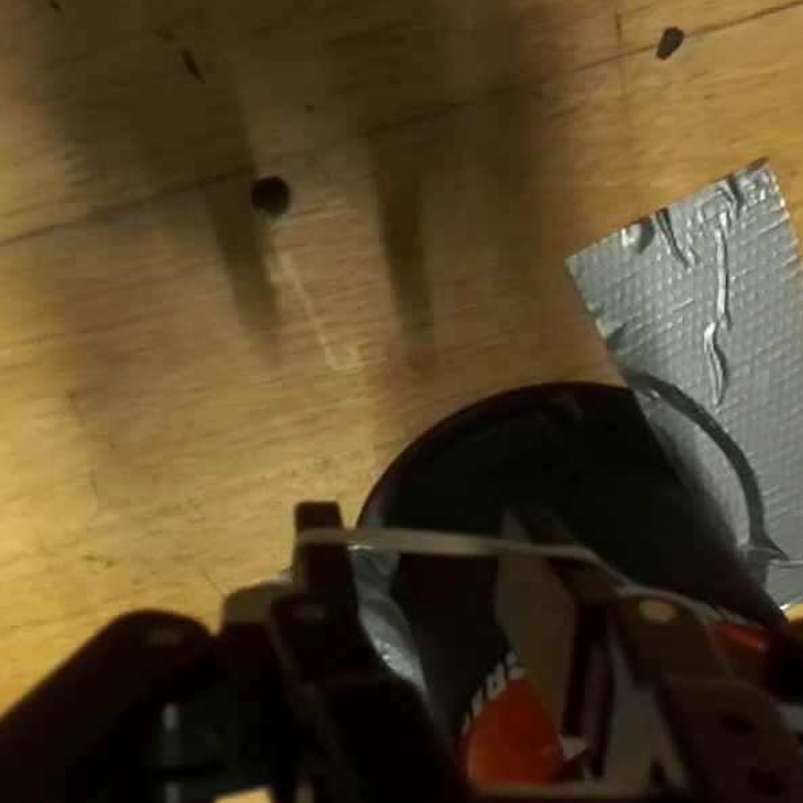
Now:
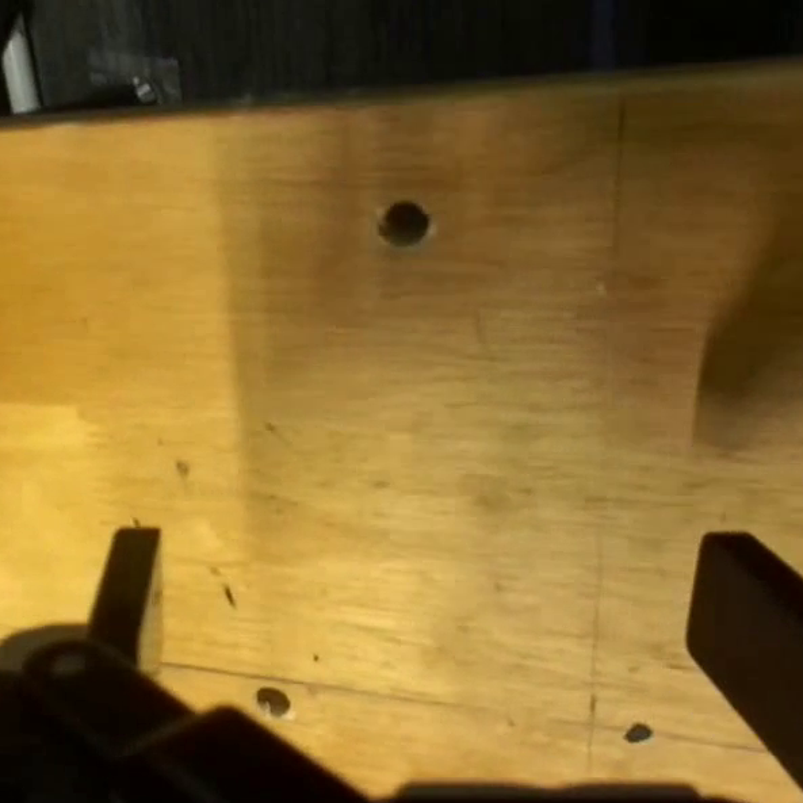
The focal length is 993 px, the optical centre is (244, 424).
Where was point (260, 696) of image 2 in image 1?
[255, 199]
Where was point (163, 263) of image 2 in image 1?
out of view
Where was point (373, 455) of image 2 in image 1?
out of view
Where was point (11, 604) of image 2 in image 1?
out of view
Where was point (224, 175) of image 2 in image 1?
out of view
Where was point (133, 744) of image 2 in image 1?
on the gripper
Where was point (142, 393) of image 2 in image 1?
out of view
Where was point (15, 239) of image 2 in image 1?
out of view
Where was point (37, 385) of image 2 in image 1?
out of view
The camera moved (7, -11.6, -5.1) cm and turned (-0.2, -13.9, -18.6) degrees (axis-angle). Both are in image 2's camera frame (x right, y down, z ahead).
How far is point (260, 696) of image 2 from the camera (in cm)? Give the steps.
Same point in image 1: (255, 199)
Lens distortion: small
Corrected for the turn = (255, 199) rotated by (0.2, 13.9, 18.6) degrees = (574, 242)
Shift in y = 242 − 696 = -454 px
Pixels from centre = 242 − 424 = -182 px
Depth = (focal length × move down − pixels from centre × move ahead) ÷ shift = (993 × (-11.6) − (-182) × (-5.1)) ÷ (-454) = (-11518.8 − 928.2) ÷ (-454) = -12447 ÷ (-454) = 27.4 cm
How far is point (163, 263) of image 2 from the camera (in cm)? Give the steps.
Same point in image 1: out of view, so can't triangulate
Depth ≈ 22.6 cm
